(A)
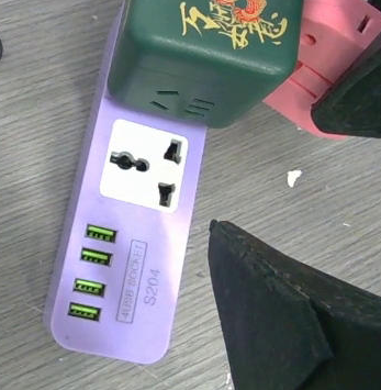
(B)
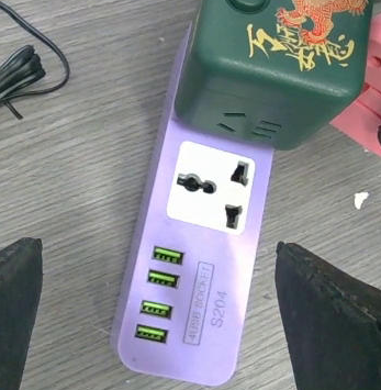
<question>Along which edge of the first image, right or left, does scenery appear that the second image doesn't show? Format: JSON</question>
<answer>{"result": "right"}</answer>
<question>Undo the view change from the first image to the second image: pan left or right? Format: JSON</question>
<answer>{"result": "right"}</answer>
